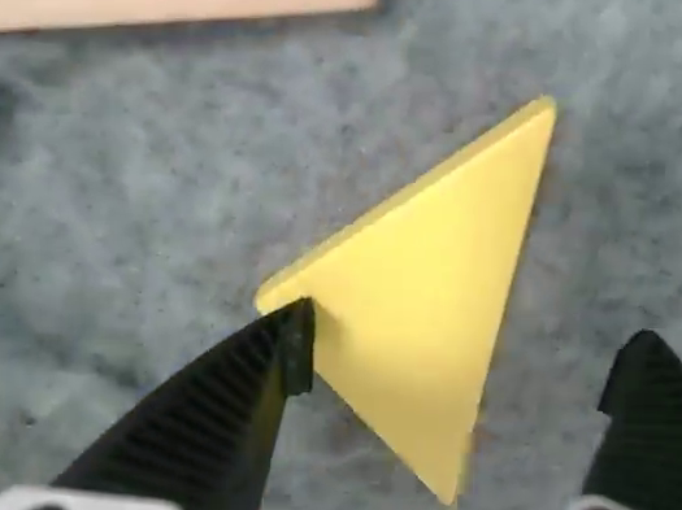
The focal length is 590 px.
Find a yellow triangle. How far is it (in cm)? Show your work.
Position in the image: (405, 286)
Endpoints: (309, 253), (505, 303)
Size in pixels = sqrt((505 - 309)^2 + (303 - 253)^2) = 202 px
Actual size: about 3.8 cm
Depth = focal length * actual size / size in pixels = 590 * 3.8 / 202 = 11.1 cm
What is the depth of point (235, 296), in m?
0.127
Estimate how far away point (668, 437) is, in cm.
8.5
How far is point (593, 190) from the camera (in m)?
0.113
